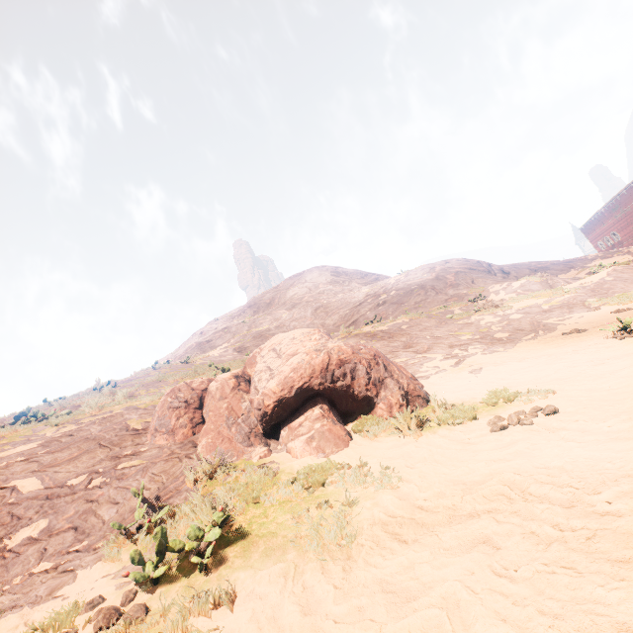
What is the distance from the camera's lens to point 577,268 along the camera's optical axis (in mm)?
29422

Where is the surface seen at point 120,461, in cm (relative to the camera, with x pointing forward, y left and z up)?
(580, 360, -266)

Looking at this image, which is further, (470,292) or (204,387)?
(470,292)

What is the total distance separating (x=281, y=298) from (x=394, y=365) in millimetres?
34934

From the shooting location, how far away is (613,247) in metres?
51.4

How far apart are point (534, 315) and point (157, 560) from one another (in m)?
14.5

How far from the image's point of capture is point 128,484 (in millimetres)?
5113

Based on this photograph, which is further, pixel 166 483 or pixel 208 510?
pixel 166 483

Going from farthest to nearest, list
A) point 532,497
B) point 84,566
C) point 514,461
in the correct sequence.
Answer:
1. point 84,566
2. point 514,461
3. point 532,497

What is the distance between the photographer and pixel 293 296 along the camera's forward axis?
129 feet

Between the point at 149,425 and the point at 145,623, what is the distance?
5312 mm

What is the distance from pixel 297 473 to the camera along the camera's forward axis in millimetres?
4453

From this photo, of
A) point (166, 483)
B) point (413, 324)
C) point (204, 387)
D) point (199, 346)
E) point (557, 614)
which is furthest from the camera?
point (199, 346)

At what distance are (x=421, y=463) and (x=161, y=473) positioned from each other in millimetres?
4246

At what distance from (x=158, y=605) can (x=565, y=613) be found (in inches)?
116

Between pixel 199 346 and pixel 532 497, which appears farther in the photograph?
pixel 199 346

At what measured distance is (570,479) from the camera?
257cm

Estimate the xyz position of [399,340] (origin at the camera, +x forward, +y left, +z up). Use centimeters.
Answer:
(1168, -305, -89)

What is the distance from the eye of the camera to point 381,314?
77.4 ft

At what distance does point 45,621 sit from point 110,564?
78 cm

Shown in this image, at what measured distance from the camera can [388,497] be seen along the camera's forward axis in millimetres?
3307

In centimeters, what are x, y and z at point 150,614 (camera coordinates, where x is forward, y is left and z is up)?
(266, 139, -251)

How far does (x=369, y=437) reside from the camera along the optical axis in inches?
200
